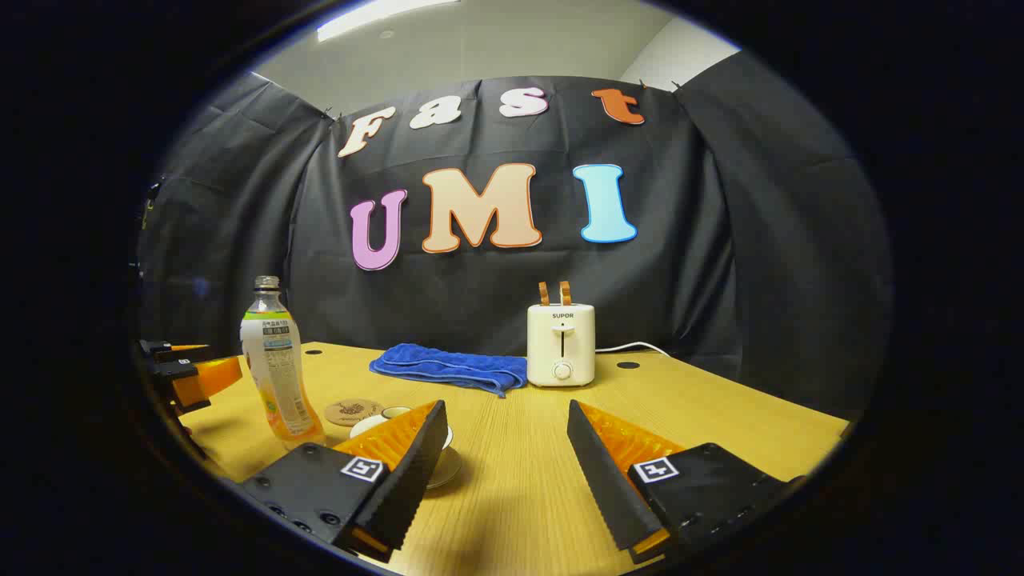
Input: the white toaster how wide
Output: 11.8 cm
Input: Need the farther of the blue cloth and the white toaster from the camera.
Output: the blue cloth
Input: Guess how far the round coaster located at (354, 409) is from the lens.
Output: 28.0 cm
